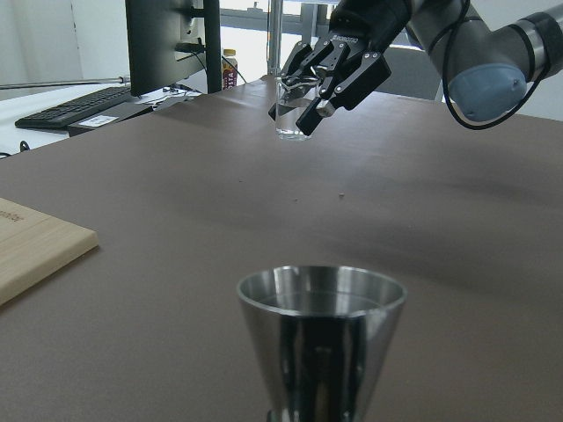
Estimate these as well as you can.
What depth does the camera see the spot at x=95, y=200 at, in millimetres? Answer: Roughly 522 millimetres from the viewpoint.
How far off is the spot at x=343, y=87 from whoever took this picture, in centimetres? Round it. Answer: About 41 centimetres.
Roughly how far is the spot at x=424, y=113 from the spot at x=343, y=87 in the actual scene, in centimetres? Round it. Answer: Approximately 69 centimetres.
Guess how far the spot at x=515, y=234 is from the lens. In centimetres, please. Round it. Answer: The camera is 51 centimetres from the spot at x=515, y=234.
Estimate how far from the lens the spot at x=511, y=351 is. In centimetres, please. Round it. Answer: It's 34 centimetres away.
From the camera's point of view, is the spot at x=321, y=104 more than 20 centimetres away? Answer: Yes
